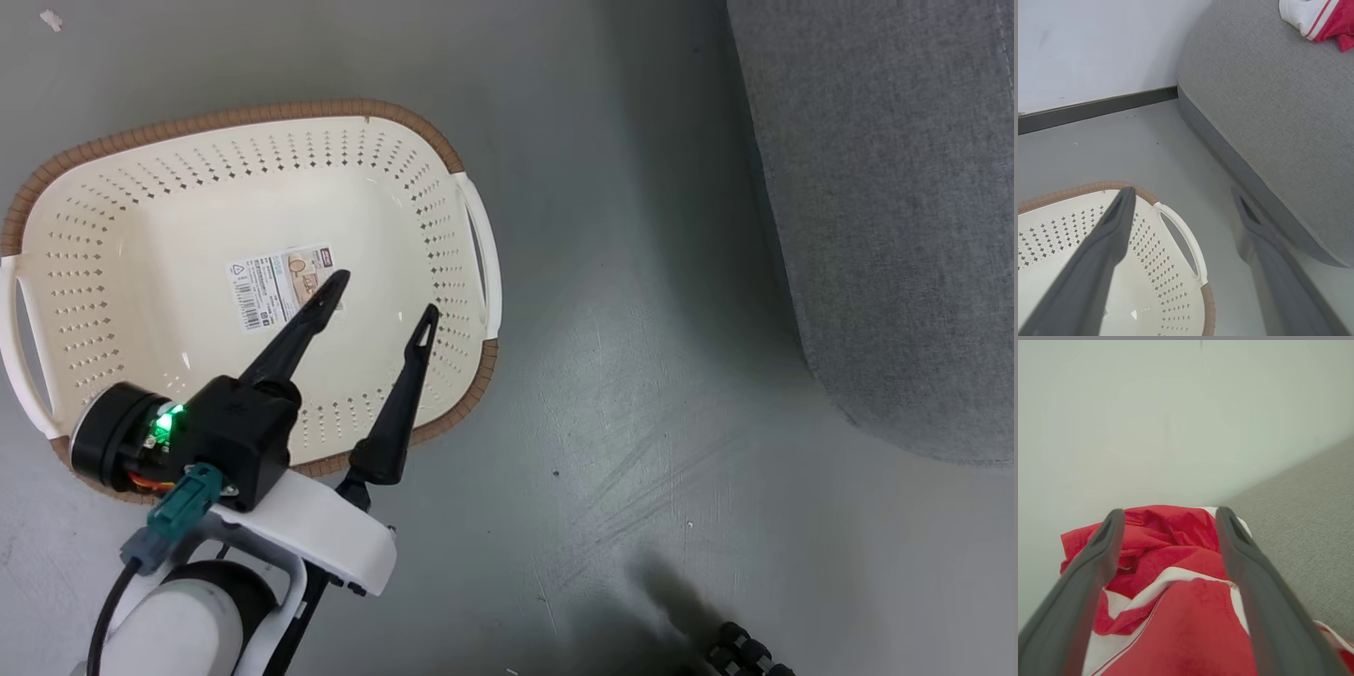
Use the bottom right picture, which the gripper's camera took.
> Can you tell me whether the surface at (x=1081, y=477) or the surface at (x=1076, y=414) is closer to the camera?
The surface at (x=1076, y=414).
> Can you tell me whether the surface at (x=1199, y=366) or the surface at (x=1249, y=401) is closer to the camera?
The surface at (x=1199, y=366).
> Can you tell me whether the surface at (x=1226, y=436) or the surface at (x=1044, y=472) is closer to the camera?
The surface at (x=1044, y=472).
